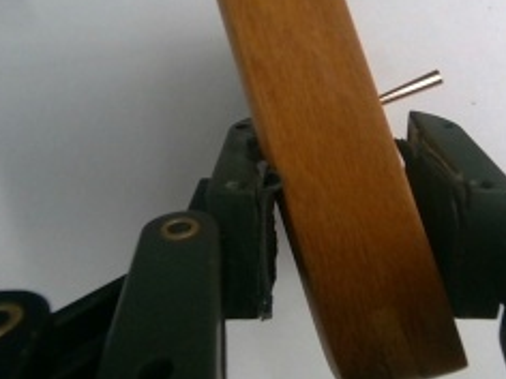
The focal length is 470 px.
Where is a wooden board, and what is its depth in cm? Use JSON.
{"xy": [380, 307], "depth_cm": 7.9}
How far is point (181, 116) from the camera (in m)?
0.21
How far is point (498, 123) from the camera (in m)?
0.32
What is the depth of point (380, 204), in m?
0.08
